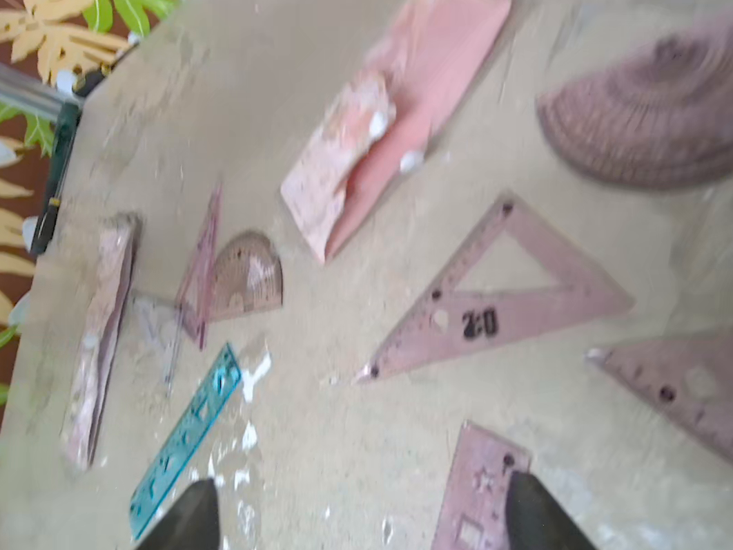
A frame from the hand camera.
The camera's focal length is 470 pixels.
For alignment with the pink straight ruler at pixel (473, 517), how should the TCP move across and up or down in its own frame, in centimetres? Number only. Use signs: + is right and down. +4.5, +8.6
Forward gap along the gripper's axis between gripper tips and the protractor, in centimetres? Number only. 10.8
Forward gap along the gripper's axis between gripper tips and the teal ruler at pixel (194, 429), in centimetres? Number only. 17.2
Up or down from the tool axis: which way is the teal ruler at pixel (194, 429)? down
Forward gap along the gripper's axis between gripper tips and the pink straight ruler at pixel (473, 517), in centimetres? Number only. 5.7
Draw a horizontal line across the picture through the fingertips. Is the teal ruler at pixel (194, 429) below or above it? above
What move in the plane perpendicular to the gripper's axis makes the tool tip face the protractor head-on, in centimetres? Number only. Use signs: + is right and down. +12.1, -5.8
